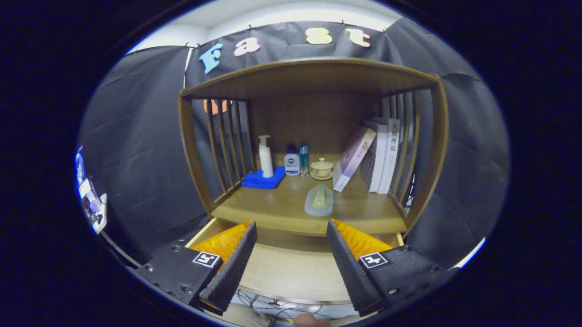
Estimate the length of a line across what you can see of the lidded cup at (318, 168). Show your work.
Physical size ≈ 8.3 cm
Edges: (310, 168), (332, 169)
Size in the image = √((332 − 310)² + (169 − 168)²) = 22 px
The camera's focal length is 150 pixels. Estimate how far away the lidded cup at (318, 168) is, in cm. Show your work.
Depth = focal length × physical size / size in the image = 150 × 8.3 / 22 = 56.6 cm
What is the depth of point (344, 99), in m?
0.476
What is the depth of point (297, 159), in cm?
57.6
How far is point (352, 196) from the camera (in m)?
0.424
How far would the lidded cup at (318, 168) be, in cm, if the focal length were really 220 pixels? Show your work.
Depth = focal length × physical size / size in the image = 220 × 8.3 / 22 = 83.0 cm
